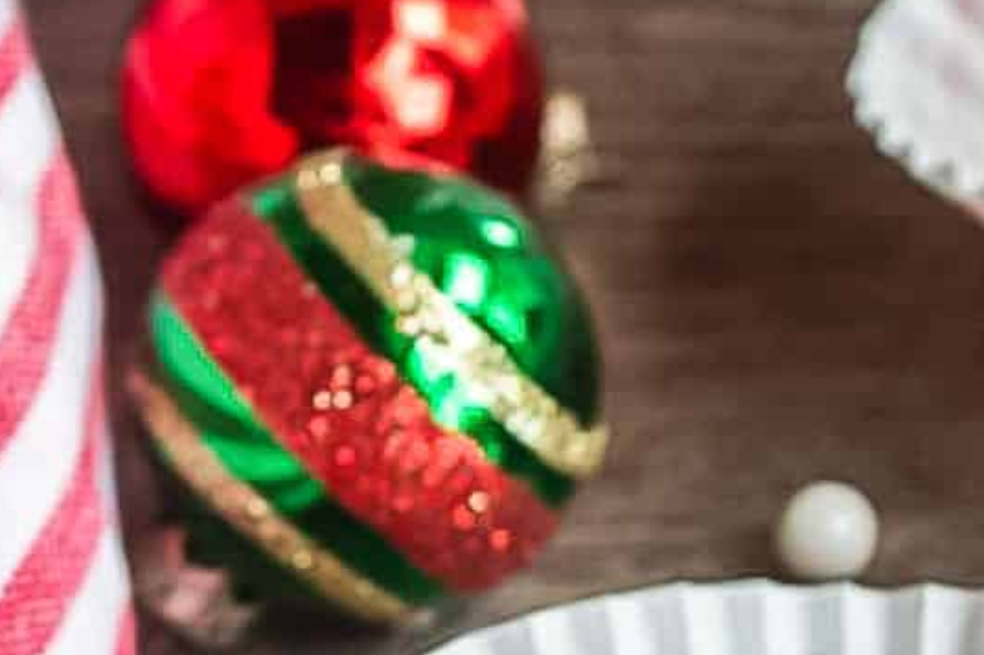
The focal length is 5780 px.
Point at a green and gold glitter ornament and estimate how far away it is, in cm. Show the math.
Pixel: (361, 398)
Edges: (175, 622), (512, 205)
Size in the image = √((512 - 175)² + (622 - 205)²) = 536 px
True size ≈ 3.4 cm
Distance from the camera = focal length × true size / size in the image = 5780 × 3.4 / 536 = 36.7 cm
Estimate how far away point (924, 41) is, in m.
0.403
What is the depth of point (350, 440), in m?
0.365
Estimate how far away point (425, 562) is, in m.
0.372
